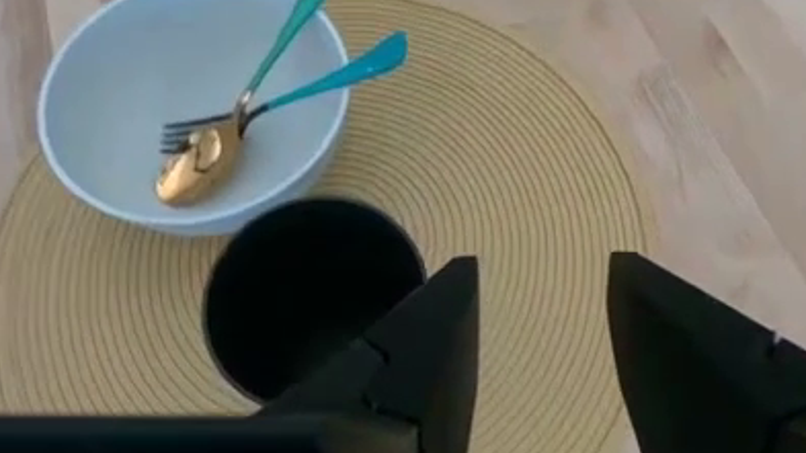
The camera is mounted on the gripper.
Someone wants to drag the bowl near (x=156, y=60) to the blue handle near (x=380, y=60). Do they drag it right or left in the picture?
Right.
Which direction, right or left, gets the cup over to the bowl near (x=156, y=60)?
Left.
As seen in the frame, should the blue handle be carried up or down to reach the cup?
Down.
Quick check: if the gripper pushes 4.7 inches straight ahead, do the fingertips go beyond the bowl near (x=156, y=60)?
No.
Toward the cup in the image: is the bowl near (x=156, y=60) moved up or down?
Down.
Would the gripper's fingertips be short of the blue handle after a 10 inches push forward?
No.
